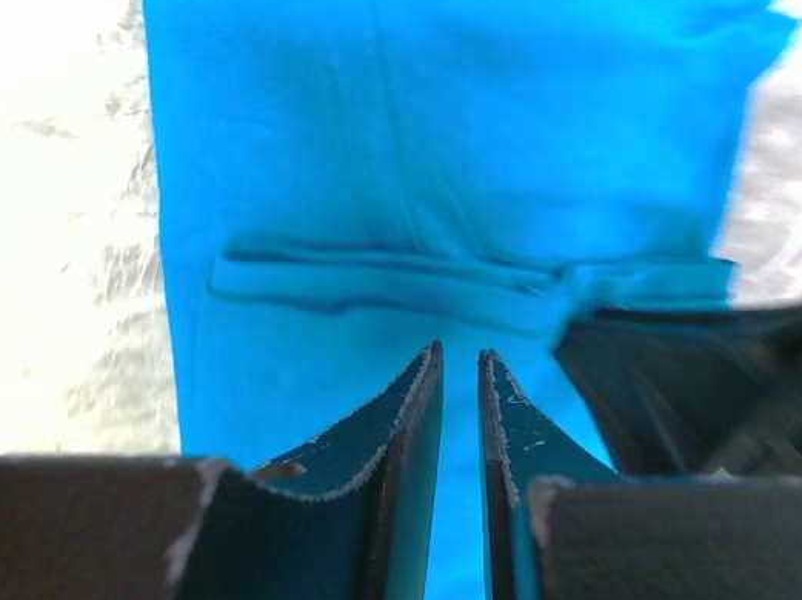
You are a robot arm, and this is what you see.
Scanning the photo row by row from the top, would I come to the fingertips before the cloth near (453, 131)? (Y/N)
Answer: N
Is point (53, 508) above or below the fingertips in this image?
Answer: below
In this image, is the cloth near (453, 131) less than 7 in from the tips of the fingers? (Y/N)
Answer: Y
